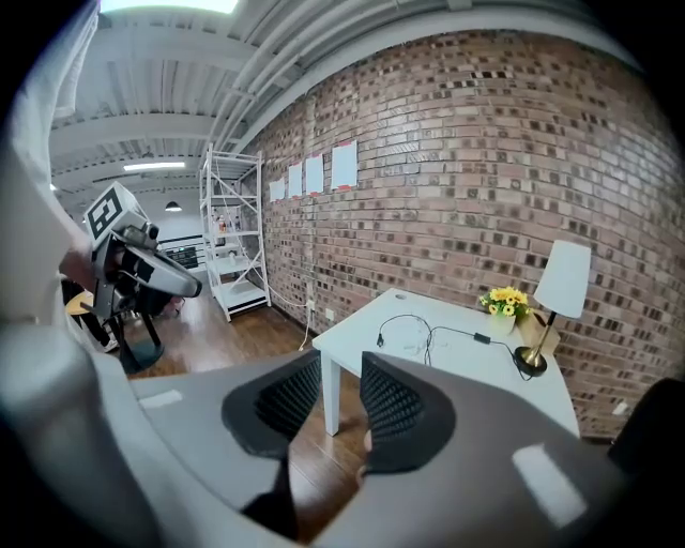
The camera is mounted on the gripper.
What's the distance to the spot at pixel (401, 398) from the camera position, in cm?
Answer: I'd estimate 6.5 cm.
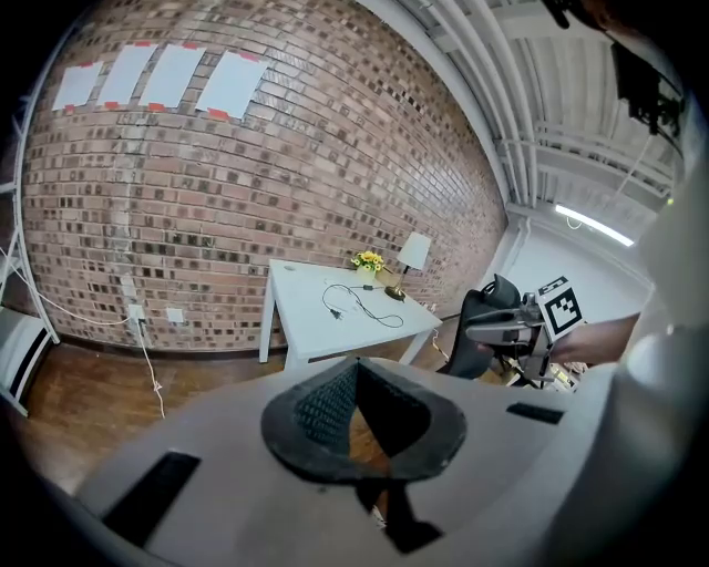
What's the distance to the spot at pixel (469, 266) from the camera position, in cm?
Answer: I'd estimate 241.2 cm.
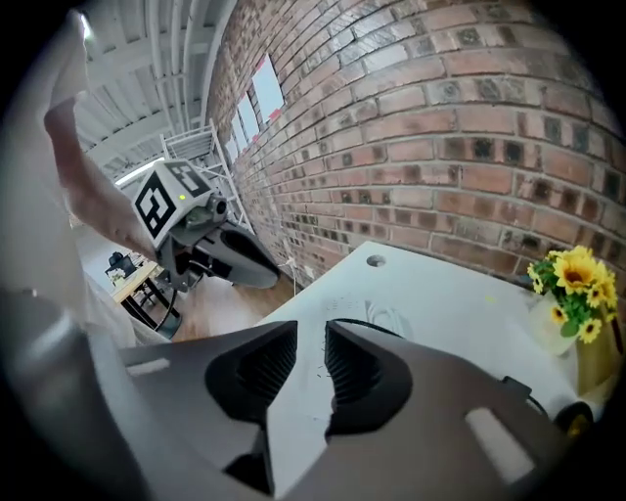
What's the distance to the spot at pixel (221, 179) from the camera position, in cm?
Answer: I'd estimate 202.0 cm.
